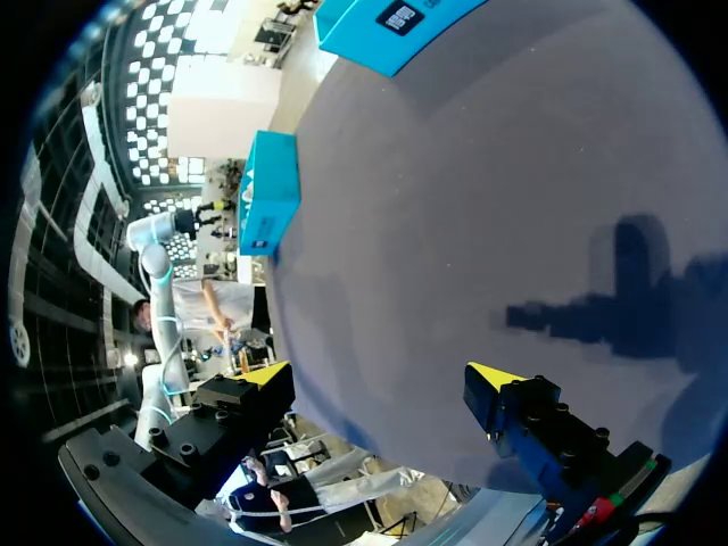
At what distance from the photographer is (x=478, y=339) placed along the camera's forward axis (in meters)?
0.237

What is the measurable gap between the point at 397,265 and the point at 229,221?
7642 millimetres

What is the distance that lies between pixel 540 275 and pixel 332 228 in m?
0.388

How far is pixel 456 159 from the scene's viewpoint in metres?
0.240

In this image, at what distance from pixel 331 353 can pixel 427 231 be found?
1.177 ft

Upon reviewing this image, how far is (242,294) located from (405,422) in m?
1.504

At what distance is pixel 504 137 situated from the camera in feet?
0.622

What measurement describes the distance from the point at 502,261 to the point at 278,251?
777mm

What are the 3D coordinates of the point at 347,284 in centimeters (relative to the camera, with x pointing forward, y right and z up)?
(43.8, -6.0, -1.0)

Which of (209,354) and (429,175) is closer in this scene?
(429,175)

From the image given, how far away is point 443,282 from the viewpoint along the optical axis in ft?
0.890

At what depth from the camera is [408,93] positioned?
0.922 ft

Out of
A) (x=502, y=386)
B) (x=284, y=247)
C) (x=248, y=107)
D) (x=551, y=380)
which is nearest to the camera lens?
(x=502, y=386)

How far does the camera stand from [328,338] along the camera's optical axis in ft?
1.698

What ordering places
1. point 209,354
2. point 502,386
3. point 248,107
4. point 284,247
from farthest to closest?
point 248,107, point 209,354, point 284,247, point 502,386

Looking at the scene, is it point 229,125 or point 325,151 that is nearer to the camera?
point 325,151

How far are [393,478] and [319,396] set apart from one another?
3.928 feet

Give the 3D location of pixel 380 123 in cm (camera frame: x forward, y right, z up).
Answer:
(33.6, 0.1, 25.9)

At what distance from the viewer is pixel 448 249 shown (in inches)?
10.33

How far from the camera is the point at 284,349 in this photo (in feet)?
2.785

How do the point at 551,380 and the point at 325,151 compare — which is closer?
the point at 551,380

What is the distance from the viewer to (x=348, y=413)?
0.478 m

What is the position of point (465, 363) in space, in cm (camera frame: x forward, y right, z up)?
(24.9, 9.8, -9.6)
